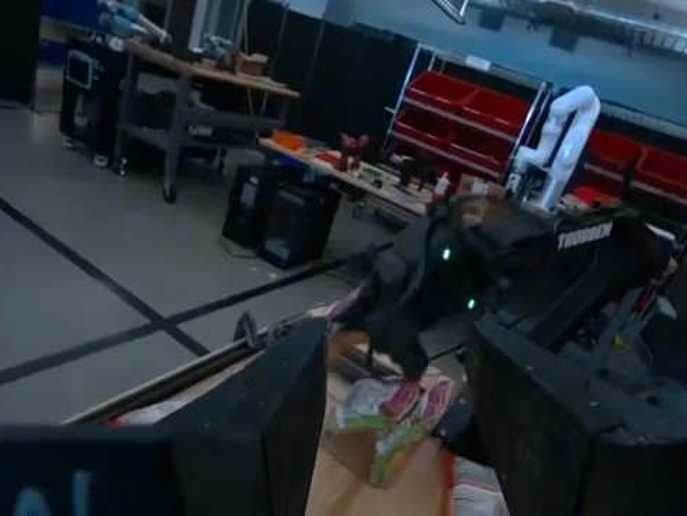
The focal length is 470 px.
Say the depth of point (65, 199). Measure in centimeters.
approximately 300.2 centimeters

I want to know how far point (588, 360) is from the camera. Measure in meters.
approximately 3.009 meters

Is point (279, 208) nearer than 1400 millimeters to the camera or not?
no

